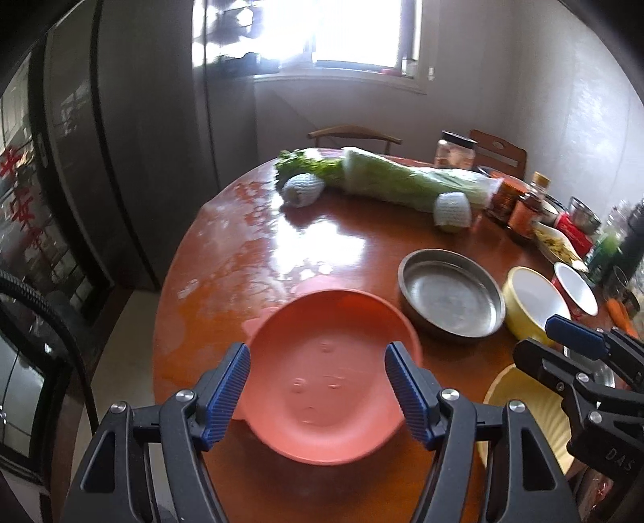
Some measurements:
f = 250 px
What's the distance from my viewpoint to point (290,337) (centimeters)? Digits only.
21.3
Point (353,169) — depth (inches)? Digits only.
15.0
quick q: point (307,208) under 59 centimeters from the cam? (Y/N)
Y.
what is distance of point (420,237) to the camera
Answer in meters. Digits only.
0.356
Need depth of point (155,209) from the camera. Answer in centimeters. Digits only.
81.2
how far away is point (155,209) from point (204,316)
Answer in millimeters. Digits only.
858
